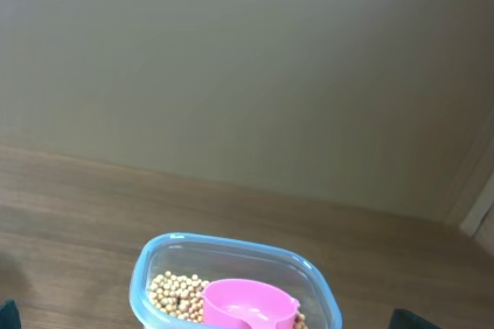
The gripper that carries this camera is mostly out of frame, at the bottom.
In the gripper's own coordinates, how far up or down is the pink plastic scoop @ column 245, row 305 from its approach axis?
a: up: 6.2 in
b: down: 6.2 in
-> b: down: 6.2 in
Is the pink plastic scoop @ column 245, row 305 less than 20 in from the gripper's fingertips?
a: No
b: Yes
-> b: Yes
